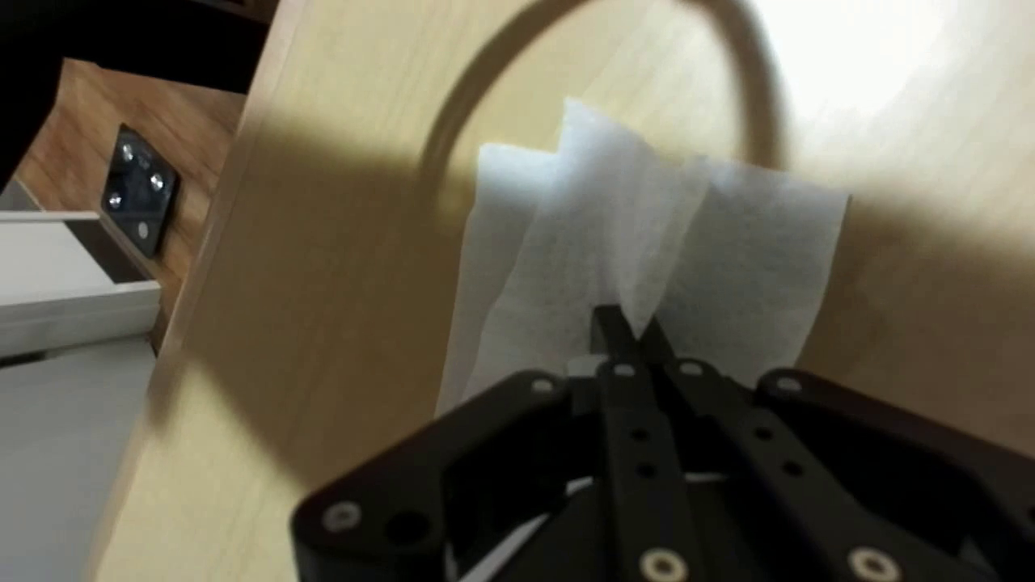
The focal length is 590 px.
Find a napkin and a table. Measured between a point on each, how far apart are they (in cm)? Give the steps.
Napkin: pixel (582, 242), depth ≈ 17.8 cm
Table: pixel (356, 314), depth ≈ 23.8 cm
Gap in the image plane ≈ 8.8 cm
Depth gap = 23.8 - 17.8 = 6.0 cm
Distance = sqrt(gap in the image plane^2 + depth gap^2) = sqrt(8.8^2 + 6.0^2) = 10.7 cm
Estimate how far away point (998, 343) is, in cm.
13.6
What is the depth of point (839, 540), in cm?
7.2
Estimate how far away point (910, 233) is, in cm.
14.3
